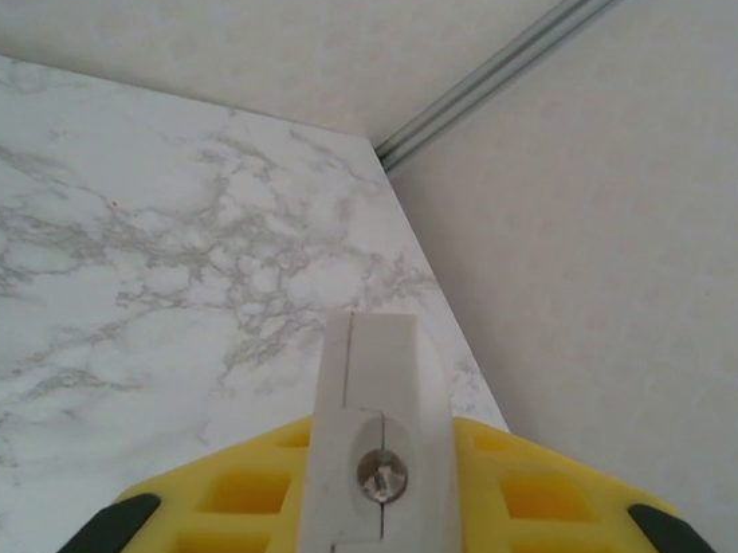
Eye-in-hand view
pixel [674, 502] behind pixel [219, 318] (depth): 184 millimeters
true distance pixel [427, 57] to pixel [608, 167]: 257 millimeters
the remote control seen at [371, 365] ↔ pixel [674, 502] distance: 698 millimeters
